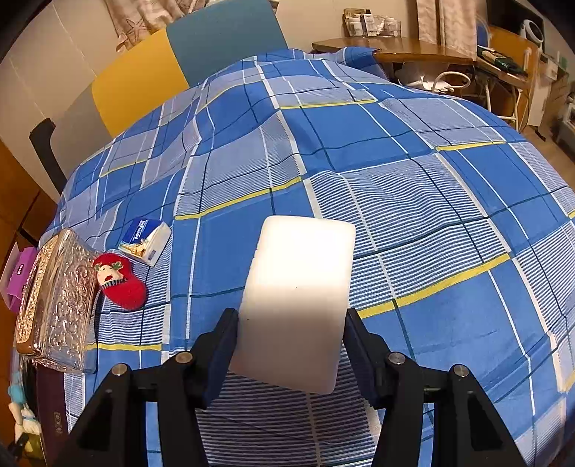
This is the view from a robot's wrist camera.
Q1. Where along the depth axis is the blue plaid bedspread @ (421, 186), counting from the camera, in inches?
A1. Roughly 8.2 inches from the viewpoint.

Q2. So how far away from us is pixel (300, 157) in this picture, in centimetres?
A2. About 27.6 centimetres.

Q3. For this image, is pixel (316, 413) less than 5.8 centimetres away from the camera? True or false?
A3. False

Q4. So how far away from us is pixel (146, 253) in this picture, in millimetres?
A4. Around 229 millimetres.

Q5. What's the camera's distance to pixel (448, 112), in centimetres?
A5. It's about 28.4 centimetres away.

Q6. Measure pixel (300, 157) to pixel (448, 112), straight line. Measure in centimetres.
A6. 28.6 centimetres or so.

